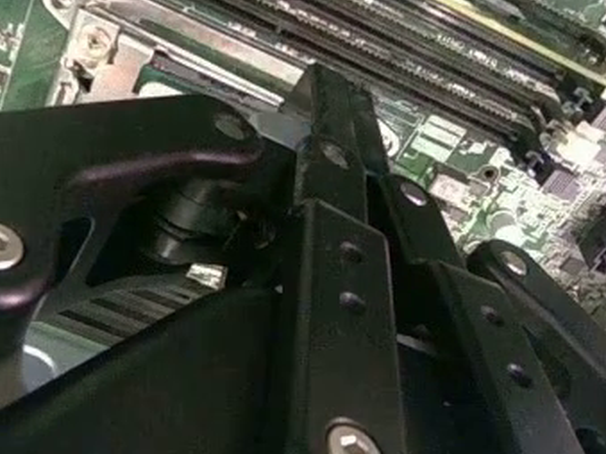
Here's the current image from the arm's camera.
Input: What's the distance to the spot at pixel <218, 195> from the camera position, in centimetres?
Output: I'd say 10.7 centimetres.
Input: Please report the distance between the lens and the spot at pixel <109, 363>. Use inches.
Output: Roughly 2.8 inches from the viewpoint.
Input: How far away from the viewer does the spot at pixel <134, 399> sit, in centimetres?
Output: It's about 6.8 centimetres away.
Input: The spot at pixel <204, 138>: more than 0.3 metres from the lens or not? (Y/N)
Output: N.
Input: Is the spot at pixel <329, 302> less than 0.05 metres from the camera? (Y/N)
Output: N.
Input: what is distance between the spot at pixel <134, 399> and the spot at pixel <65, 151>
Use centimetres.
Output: My estimate is 3.4 centimetres.
